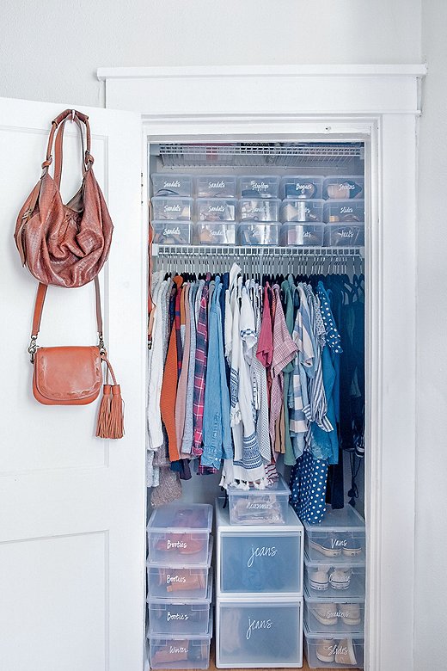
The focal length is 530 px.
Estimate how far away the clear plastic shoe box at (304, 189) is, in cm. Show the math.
Edges: (280, 187), (322, 187)
Real span ≈ 18.3 cm
Span in pixels = 322 − 280 = 42 px
Depth = focal length × real span / span in pixels = 530 × 18.3 / 42 = 230.9 cm
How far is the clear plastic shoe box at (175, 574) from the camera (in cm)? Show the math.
Edges: (146, 567), (211, 567)
Real span ≈ 25.9 cm
Span in pixels = 211 − 146 = 65 px
Depth = focal length × real span / span in pixels = 530 × 25.9 / 65 = 211.2 cm
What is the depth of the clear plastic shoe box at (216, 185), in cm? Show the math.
Edges: (195, 187), (236, 187)
Real span ≈ 17.5 cm
Span in pixels = 236 − 195 = 41 px
Depth = focal length × real span / span in pixels = 530 × 17.5 / 41 = 226.2 cm
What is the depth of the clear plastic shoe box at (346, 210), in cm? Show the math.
Edges: (323, 212), (364, 211)
Real span ≈ 17.9 cm
Span in pixels = √((364 − 323)² + (212 − 211)²) = 41 px
Depth = focal length × real span / span in pixels = 530 × 17.9 / 41 = 231.4 cm
